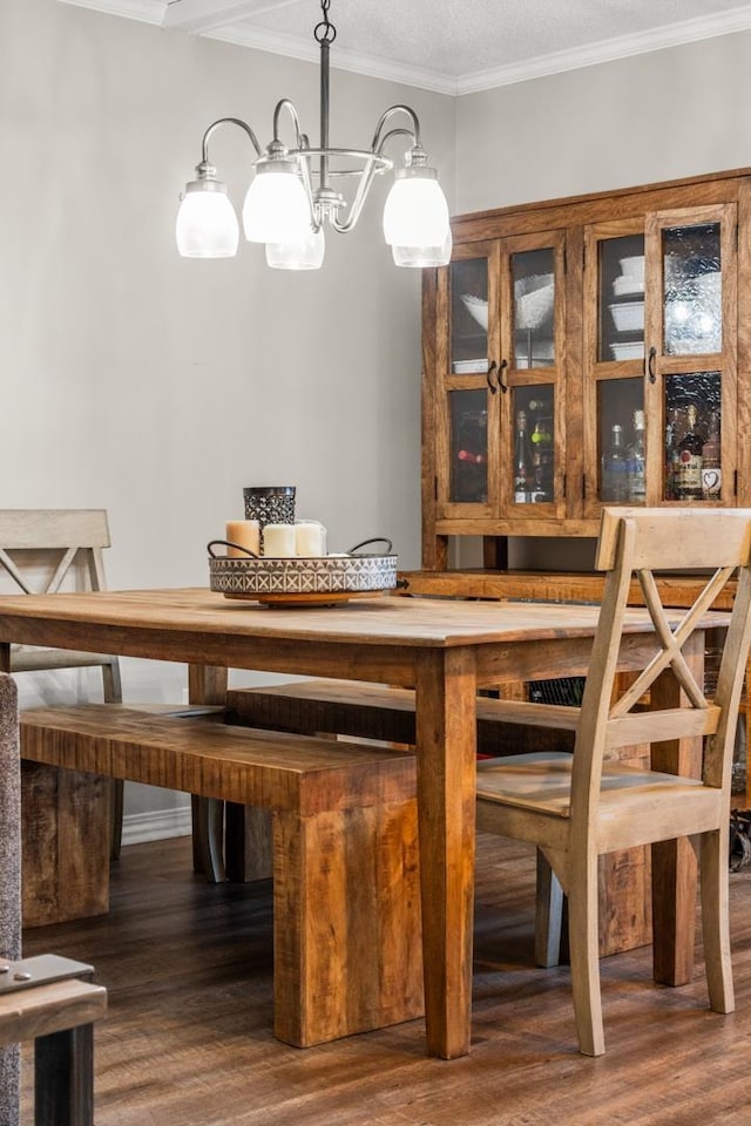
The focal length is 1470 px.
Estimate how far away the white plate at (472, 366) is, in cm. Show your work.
Endpoints: (451, 366), (488, 365)
True size ≈ 12.5 cm
Size in pixels = √((488 - 451)² + (366 - 365)²) = 37 px
Depth = focal length × true size / size in pixels = 1470 × 12.5 / 37 = 496.6 cm
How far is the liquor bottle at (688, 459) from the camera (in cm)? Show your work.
Endpoints: (689, 405), (688, 501)
True size ≈ 28.4 cm
Size in pixels = √((689 - 688)² + (501 - 405)²) = 96 px
Depth = focal length × true size / size in pixels = 1470 × 28.4 / 96 = 434.9 cm
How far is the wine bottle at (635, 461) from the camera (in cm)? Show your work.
Endpoints: (634, 410), (636, 502)
True size ≈ 28.3 cm
Size in pixels = √((636 - 634)² + (502 - 410)²) = 92 px
Depth = focal length × true size / size in pixels = 1470 × 28.3 / 92 = 452.2 cm
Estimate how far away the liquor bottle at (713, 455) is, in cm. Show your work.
Endpoints: (712, 411), (711, 501)
True size ≈ 26.2 cm
Size in pixels = √((712 - 711)² + (501 - 411)²) = 90 px
Depth = focal length × true size / size in pixels = 1470 × 26.2 / 90 = 427.9 cm
